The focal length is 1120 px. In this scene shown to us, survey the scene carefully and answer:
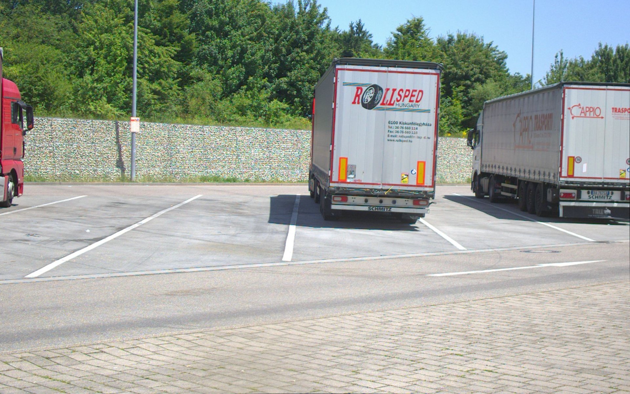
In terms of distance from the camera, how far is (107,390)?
7.04m

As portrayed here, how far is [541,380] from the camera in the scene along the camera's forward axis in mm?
7776

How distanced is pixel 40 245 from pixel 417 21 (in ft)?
171

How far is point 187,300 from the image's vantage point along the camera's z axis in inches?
517

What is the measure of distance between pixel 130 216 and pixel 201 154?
23.8 meters

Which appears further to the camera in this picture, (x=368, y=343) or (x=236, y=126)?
(x=236, y=126)

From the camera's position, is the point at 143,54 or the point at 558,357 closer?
the point at 558,357

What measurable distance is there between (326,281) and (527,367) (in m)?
7.17

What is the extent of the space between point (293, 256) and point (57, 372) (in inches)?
478

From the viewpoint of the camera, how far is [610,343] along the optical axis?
9344 millimetres

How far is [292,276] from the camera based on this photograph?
53.5 ft

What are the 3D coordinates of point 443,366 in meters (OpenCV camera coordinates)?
(0.95, 1.25, 8.15)

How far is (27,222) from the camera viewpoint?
24.5m

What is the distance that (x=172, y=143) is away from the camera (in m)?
50.0

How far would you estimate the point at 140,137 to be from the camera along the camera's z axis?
49.0 metres

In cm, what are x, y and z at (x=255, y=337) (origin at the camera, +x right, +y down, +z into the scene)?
(-47, 117, 921)

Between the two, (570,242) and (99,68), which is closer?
(570,242)

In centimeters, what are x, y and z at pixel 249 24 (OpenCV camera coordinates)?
(-326, -860, 5788)

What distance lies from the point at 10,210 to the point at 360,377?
2161 cm

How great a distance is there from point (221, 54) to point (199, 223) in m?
31.2

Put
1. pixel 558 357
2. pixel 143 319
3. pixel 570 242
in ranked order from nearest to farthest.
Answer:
pixel 558 357 < pixel 143 319 < pixel 570 242

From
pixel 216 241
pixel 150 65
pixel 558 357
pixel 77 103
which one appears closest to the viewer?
pixel 558 357

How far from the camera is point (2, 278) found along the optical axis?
15293mm
